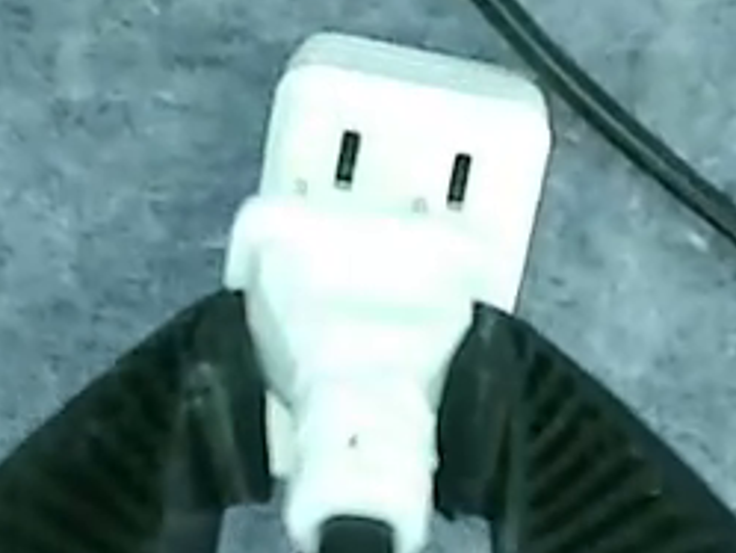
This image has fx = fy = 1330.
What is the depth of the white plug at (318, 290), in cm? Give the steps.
Actual size: about 2.5 cm
Edge pixels: (226, 267), (467, 327)
Size in the image = sqrt((467 - 226)^2 + (327 - 267)^2) = 248 px
Depth = focal length * actual size / size in the image = 1330 * 2.5 / 248 = 13.4 cm
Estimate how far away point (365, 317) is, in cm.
12.2
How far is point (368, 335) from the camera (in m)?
0.120
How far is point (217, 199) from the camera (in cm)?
15.7
